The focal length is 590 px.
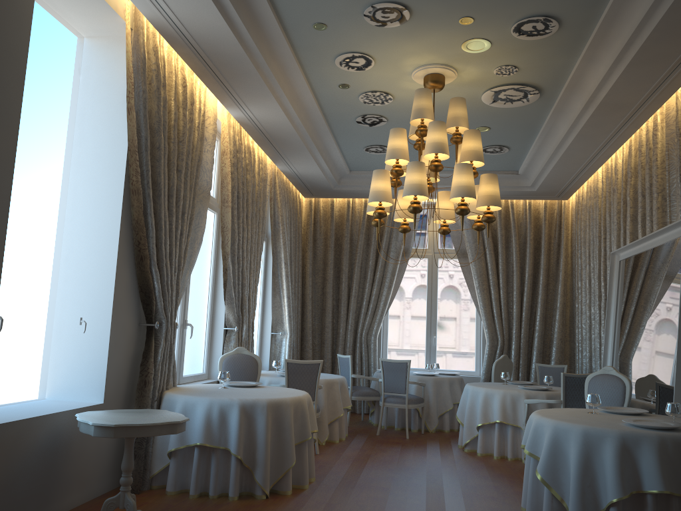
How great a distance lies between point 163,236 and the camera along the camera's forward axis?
5512mm

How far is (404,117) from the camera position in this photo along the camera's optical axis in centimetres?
784

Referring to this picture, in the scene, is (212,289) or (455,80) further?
(212,289)

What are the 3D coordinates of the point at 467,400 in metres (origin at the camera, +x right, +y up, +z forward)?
(1.70, -1.95, 7.91)

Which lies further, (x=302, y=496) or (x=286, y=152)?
(x=286, y=152)

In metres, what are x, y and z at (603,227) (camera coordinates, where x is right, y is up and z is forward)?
(3.95, 0.41, 8.86)

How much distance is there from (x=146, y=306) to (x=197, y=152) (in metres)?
1.86

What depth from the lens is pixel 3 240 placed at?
12.3ft

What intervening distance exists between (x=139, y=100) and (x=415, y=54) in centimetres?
278

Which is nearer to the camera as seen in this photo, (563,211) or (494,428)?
(494,428)

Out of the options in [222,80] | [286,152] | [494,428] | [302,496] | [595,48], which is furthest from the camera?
[286,152]

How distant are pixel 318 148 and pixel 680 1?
5.19 metres

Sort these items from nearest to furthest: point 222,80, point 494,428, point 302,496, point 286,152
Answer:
point 302,496 → point 222,80 → point 494,428 → point 286,152

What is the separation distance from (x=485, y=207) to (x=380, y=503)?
10.1ft

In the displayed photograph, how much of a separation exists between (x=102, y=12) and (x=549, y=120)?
5.37m

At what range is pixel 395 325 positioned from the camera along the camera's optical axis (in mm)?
17829

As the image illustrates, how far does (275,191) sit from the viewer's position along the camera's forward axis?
982 cm

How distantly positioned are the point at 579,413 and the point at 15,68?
508 centimetres

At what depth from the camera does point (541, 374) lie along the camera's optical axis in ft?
30.6

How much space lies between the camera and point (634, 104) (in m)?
6.46

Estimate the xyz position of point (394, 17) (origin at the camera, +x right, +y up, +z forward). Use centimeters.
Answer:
(49, 217, 537)

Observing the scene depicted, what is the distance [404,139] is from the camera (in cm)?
611

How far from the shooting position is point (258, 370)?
7.01 meters
